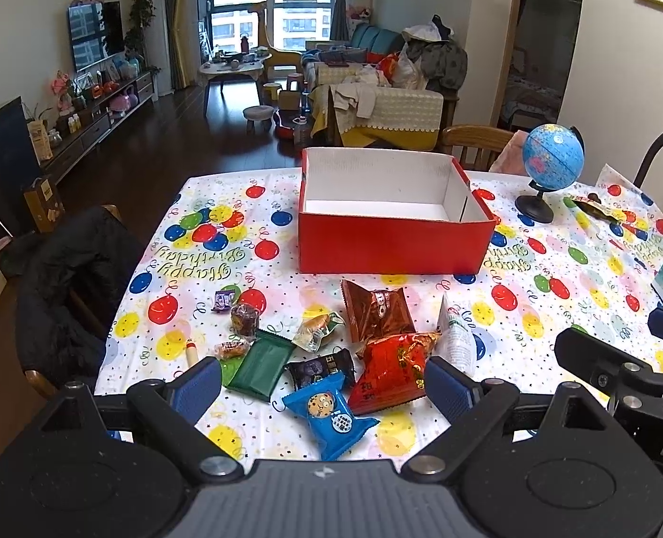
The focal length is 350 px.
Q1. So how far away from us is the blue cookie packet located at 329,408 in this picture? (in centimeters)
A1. 32.2 cm

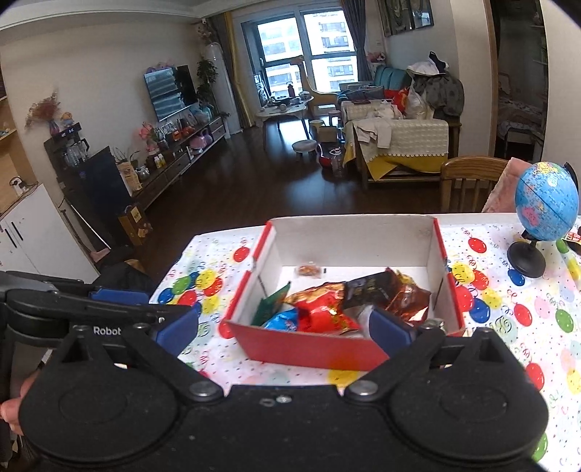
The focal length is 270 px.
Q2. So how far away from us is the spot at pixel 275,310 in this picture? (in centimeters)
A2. 38.1 cm

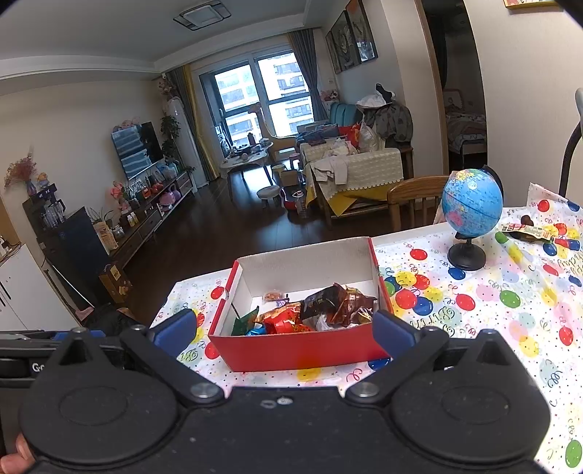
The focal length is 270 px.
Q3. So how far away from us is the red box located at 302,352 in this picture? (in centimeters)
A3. 38.2 cm

